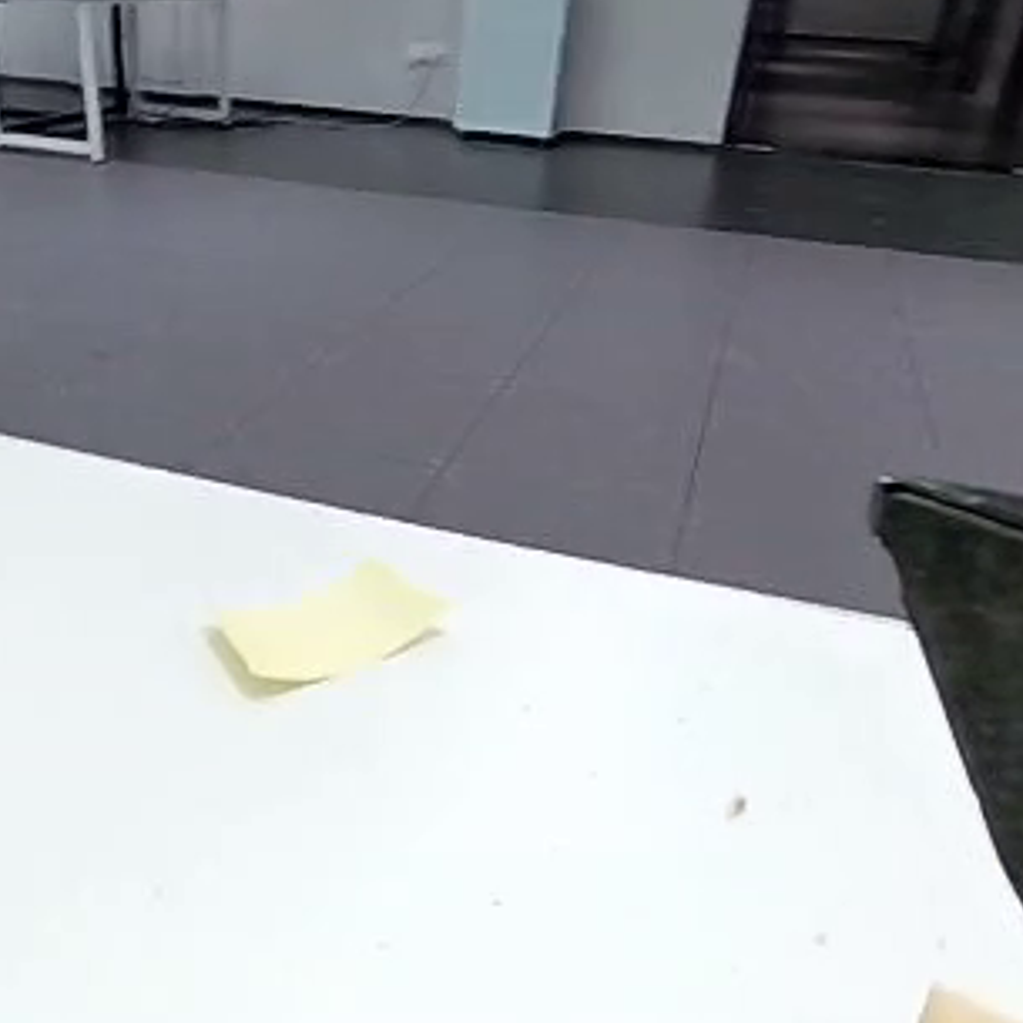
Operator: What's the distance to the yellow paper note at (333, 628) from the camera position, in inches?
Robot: 16.6 inches
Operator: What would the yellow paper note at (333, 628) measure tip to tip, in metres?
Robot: 0.087 metres
